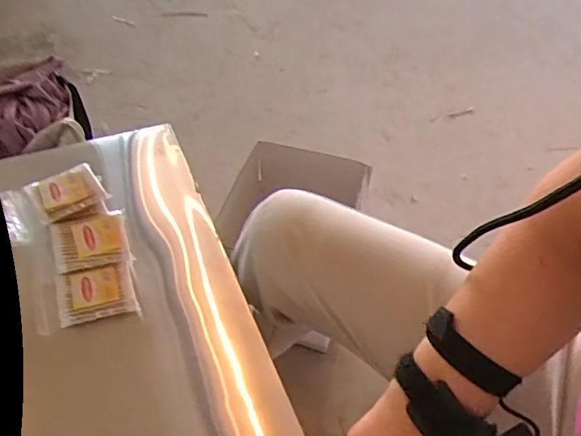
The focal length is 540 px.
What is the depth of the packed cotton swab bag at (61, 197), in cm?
57.3
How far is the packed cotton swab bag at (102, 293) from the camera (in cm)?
53.7
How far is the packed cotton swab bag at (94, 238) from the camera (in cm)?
55.5
